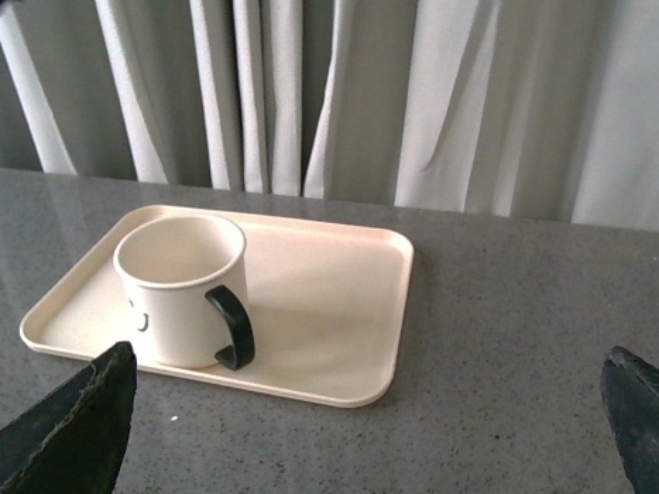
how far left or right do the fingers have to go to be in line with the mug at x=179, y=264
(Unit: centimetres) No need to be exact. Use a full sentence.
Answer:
The lateral move that lines the hand up with the mug at x=179, y=264 is 13 centimetres to the left.
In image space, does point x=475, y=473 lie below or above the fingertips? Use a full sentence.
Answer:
In the picture, point x=475, y=473 is below the fingertips.
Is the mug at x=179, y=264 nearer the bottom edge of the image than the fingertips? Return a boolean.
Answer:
False.
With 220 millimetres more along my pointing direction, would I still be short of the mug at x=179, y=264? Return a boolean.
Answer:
true
